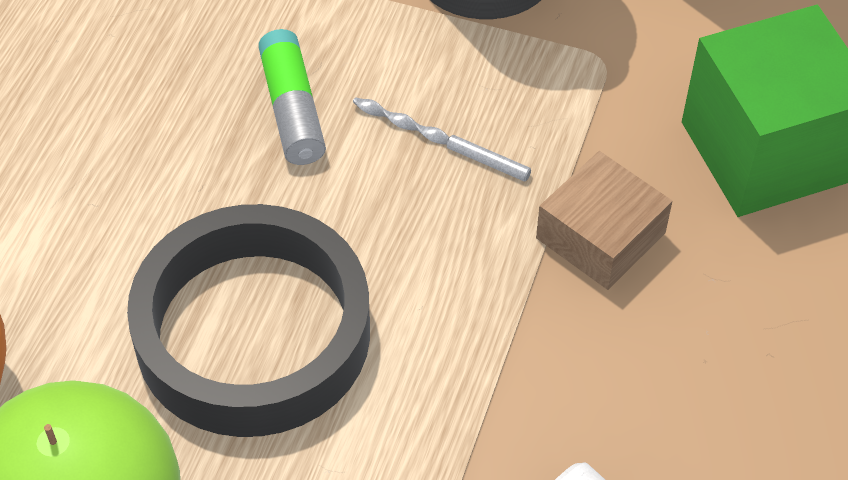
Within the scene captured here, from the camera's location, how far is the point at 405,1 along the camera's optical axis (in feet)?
2.560

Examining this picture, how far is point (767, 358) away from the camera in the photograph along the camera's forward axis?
26.33 inches

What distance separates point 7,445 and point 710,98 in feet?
1.064

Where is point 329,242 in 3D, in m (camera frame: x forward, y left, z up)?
(0.670, 0.038, -0.001)

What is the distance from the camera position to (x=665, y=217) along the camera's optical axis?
0.689m

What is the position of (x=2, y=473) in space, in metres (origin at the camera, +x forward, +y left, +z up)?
(0.560, 0.143, -0.079)

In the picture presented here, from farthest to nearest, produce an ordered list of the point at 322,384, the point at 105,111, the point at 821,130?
1. the point at 105,111
2. the point at 821,130
3. the point at 322,384

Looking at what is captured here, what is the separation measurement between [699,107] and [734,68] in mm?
35

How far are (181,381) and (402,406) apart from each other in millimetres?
88

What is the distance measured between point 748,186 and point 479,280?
12.0 cm

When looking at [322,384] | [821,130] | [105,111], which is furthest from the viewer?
[105,111]

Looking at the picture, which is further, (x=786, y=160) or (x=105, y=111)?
(x=105, y=111)

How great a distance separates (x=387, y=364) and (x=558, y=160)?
12.8 centimetres

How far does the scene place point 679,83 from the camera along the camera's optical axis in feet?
2.468

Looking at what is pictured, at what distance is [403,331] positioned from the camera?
2.211ft

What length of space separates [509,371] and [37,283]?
19.9cm

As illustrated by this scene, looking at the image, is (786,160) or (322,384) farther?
(786,160)

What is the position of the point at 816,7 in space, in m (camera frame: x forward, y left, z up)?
(0.704, -0.167, 0.099)

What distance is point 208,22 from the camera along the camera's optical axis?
2.528 feet

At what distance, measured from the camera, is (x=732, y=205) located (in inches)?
27.98

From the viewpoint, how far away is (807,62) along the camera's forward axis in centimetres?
68.6

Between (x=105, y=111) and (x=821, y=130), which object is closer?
(x=821, y=130)

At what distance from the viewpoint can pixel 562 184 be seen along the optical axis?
2.257 ft
